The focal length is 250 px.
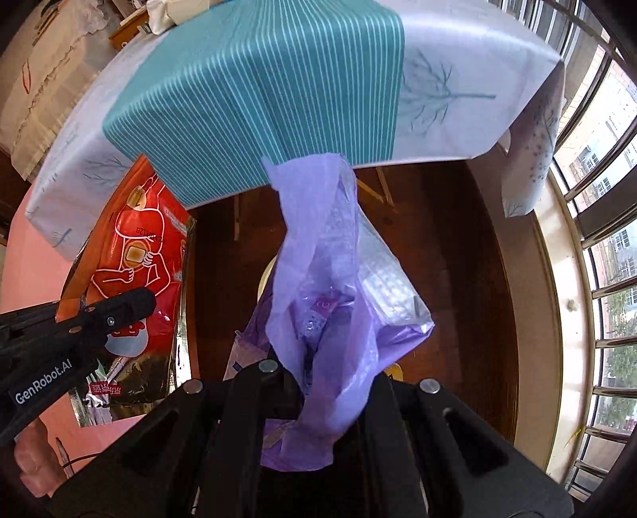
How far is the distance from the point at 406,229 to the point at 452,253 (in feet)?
0.577

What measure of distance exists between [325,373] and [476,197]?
851 mm

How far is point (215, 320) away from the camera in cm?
74.6

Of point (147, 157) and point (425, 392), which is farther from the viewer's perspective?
point (147, 157)

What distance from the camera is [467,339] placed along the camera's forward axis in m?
0.612

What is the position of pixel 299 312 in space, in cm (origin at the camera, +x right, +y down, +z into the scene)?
(-0.4, 2.2, 8.7)

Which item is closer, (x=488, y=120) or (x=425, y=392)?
(x=425, y=392)

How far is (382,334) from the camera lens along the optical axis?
0.284 feet

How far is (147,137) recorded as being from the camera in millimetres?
140

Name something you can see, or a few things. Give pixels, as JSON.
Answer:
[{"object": "barred window", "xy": [597, 247]}, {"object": "orange bag", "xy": [135, 255]}, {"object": "bin", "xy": [267, 275]}, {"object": "crumpled purple plastic wrapper", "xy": [330, 287]}]

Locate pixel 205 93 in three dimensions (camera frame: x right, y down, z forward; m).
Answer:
(-0.069, -0.102, 0.124)

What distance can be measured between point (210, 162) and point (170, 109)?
0.059 m

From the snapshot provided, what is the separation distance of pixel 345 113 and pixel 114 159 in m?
0.194

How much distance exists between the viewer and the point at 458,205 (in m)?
0.741

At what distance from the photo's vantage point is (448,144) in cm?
18.0

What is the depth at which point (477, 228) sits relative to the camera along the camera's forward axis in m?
0.705

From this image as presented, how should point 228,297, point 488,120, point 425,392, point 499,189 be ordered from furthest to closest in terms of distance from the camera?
point 228,297
point 499,189
point 488,120
point 425,392

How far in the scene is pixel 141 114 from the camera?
4.87 inches
